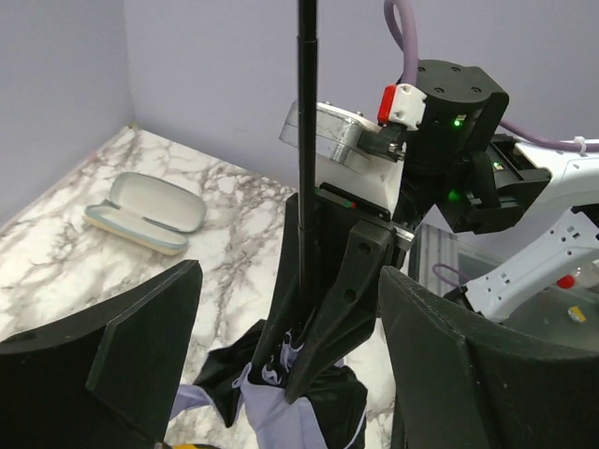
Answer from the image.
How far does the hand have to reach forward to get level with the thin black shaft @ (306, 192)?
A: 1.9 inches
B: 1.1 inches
A
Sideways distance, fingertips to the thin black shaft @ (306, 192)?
0.3 inches right
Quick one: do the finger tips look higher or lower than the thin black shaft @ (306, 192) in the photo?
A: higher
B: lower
B
